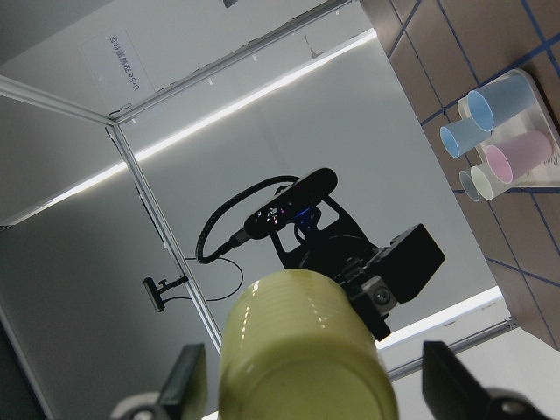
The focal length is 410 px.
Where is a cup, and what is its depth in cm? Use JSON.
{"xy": [499, 101], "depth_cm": 66.1}
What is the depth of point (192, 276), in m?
1.434
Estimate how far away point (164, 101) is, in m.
1.435
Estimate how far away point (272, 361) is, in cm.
13.2
